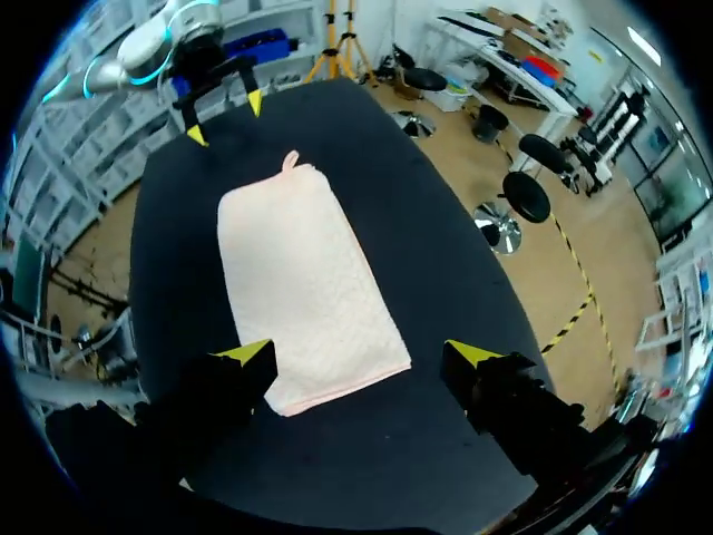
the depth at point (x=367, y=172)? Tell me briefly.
0.416 metres, roughly.
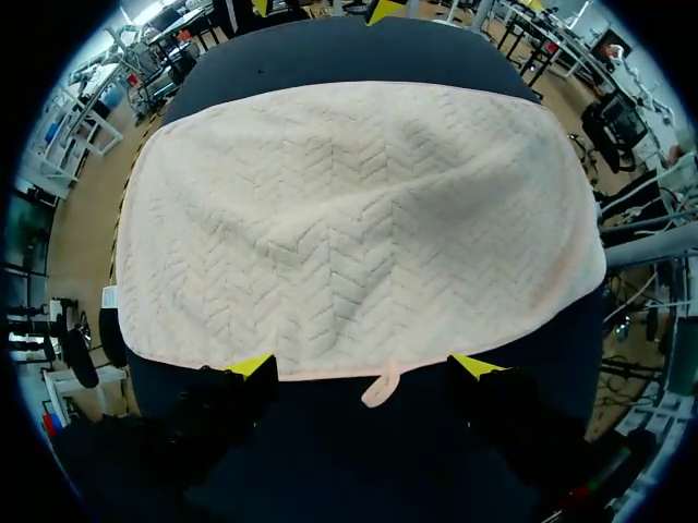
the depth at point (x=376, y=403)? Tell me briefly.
0.169 metres, roughly.
